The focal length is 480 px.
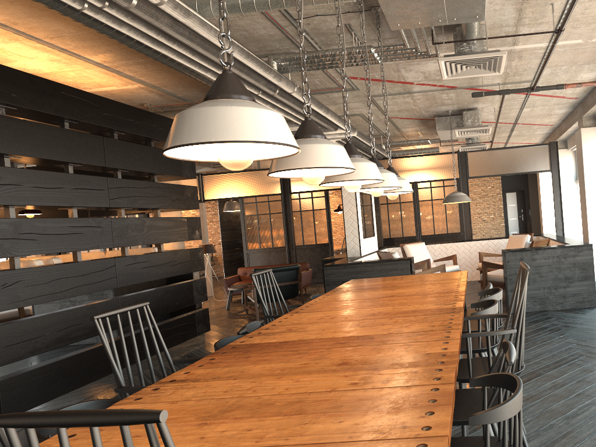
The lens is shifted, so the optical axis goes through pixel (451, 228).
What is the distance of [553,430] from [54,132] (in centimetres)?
458

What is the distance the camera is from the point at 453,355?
1.87 m

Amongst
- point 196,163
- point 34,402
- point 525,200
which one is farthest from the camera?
point 525,200

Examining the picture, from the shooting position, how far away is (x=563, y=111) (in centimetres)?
897

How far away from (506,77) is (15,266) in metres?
5.39

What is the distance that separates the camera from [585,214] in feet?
28.1

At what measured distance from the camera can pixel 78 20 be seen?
3.13 meters

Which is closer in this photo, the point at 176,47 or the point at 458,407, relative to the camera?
the point at 458,407

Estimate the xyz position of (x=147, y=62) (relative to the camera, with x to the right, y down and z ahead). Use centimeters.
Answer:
(-302, -165, 480)

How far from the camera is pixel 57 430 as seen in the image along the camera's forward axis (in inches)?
34.5

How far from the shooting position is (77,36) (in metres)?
4.08

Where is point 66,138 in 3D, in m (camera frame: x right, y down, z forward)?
(-3.32, -0.77, 4.17)

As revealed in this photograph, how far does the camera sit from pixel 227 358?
212 cm

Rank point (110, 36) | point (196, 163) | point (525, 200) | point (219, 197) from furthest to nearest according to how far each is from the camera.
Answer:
point (525, 200) → point (196, 163) → point (219, 197) → point (110, 36)

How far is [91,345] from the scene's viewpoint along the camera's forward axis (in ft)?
14.2

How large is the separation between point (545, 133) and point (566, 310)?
243 inches

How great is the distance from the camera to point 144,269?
502 centimetres

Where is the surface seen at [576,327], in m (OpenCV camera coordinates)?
(1.38, 1.09, 5.32)

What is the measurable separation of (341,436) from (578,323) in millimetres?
4635

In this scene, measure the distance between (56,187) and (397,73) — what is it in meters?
3.53

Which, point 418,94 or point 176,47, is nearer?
point 176,47

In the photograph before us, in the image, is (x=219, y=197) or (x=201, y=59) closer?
(x=201, y=59)

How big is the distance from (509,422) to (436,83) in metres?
5.34
